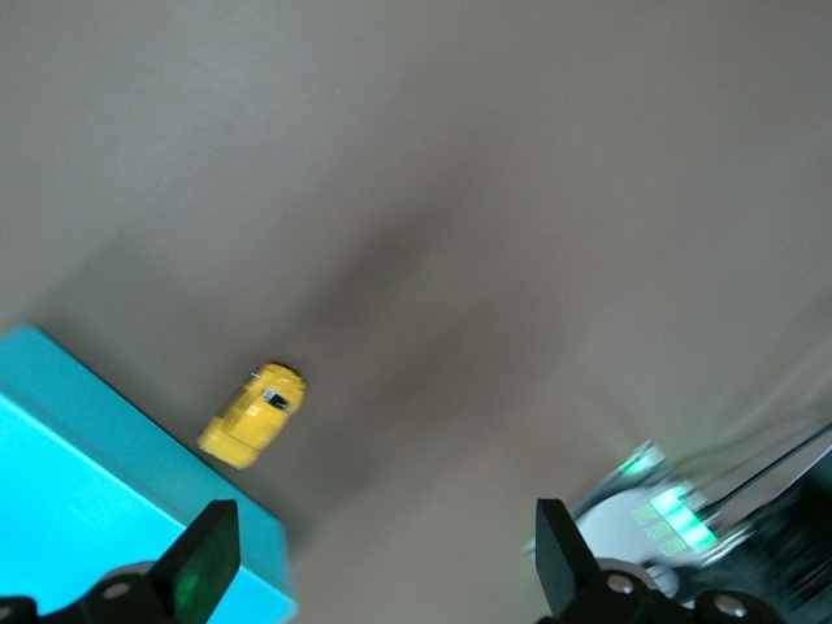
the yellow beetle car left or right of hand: Left
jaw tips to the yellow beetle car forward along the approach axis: 212 millimeters
